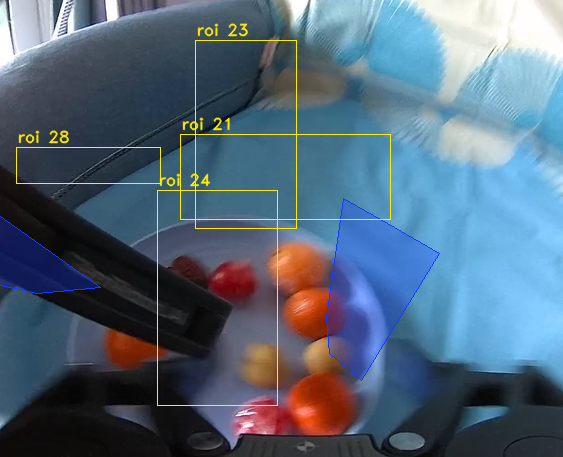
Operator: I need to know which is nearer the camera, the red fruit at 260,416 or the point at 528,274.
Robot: red fruit at 260,416
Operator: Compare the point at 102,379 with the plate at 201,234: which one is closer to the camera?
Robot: point at 102,379
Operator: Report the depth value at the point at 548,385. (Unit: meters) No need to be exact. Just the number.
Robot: 0.06
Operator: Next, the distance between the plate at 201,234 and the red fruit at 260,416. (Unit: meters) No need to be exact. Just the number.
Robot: 0.15
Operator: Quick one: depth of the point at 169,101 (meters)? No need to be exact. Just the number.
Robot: 0.37
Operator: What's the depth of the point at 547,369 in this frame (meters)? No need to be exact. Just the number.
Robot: 0.19
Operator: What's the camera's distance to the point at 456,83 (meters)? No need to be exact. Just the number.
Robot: 0.45
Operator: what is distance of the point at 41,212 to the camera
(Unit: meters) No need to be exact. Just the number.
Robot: 0.07
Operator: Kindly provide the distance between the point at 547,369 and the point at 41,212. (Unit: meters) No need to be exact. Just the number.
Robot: 0.31
